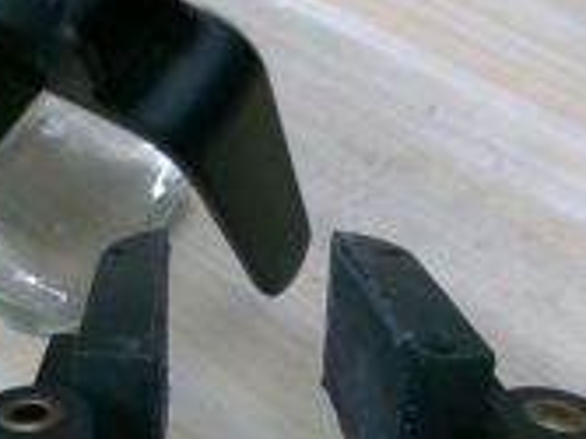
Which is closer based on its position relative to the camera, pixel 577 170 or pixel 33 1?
pixel 33 1

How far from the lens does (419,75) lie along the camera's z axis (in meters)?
0.182

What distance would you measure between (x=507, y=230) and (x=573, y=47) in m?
0.049

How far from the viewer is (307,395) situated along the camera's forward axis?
0.495ft

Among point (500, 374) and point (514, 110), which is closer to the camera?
point (500, 374)

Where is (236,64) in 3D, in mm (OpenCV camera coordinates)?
(-7, -19, 95)

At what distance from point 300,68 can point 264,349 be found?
6.9cm

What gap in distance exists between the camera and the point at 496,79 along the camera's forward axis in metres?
0.181

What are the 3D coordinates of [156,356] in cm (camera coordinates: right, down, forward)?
(-1.4, 1.4, 7.4)

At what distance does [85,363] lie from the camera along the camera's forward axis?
72mm

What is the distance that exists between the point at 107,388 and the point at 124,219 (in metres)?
0.100

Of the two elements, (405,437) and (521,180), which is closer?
(405,437)

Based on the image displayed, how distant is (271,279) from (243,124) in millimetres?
31

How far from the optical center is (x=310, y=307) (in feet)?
0.520

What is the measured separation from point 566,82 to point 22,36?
132mm

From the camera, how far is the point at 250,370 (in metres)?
0.154

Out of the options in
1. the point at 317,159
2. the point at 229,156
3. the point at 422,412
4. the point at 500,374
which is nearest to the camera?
the point at 422,412

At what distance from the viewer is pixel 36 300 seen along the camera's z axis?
0.162m

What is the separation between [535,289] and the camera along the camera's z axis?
15.9cm

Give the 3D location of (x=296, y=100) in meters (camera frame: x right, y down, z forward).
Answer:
(0.000, -0.028, 0.181)

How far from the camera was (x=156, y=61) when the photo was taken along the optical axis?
9.3 cm

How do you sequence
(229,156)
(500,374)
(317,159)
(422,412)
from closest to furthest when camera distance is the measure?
1. (422,412)
2. (229,156)
3. (500,374)
4. (317,159)

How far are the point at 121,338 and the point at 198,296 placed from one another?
8.6 cm
